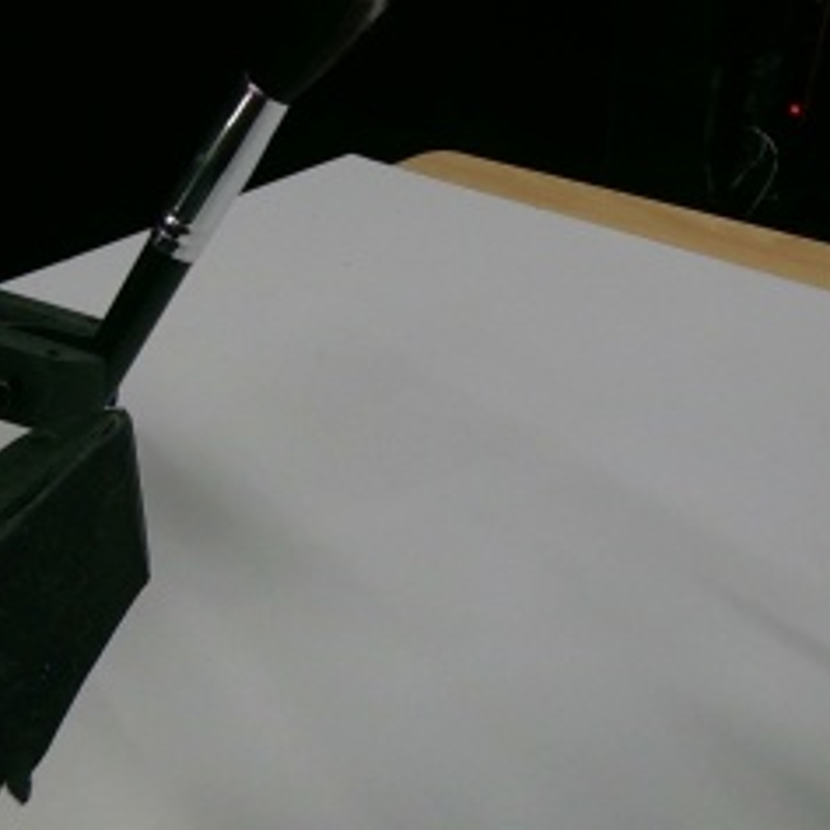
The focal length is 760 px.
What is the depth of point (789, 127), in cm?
182.2
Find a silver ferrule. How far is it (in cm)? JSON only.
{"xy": [229, 155], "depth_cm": 17.0}
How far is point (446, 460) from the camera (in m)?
0.309
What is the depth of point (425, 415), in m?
0.335
